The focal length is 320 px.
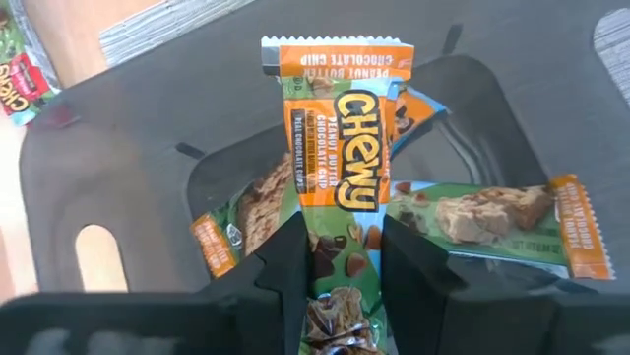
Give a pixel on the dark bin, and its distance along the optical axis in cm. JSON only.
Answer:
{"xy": [80, 169], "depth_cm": 20.3}

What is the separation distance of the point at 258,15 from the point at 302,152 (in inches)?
5.51

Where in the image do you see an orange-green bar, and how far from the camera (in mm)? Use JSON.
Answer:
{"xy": [336, 148], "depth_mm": 92}

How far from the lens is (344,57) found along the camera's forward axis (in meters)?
0.09

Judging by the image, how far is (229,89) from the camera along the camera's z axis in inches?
7.47

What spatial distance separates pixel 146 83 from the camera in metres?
0.20

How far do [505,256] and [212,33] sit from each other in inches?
7.93

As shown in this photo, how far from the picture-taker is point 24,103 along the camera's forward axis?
202 millimetres

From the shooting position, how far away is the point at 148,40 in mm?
207

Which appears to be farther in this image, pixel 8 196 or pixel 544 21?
pixel 8 196

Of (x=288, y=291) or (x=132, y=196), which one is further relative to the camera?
(x=132, y=196)

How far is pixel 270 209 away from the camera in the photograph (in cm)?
13.4

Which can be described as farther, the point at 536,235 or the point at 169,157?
the point at 169,157

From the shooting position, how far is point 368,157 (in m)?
0.09

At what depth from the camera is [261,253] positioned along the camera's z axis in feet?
0.24

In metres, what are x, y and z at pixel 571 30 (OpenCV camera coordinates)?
(0.129, -0.074, 0.158)

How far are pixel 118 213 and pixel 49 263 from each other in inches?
2.27

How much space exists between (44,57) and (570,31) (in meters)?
0.32

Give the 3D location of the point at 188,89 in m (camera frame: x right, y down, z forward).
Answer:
(-0.078, -0.055, 0.195)
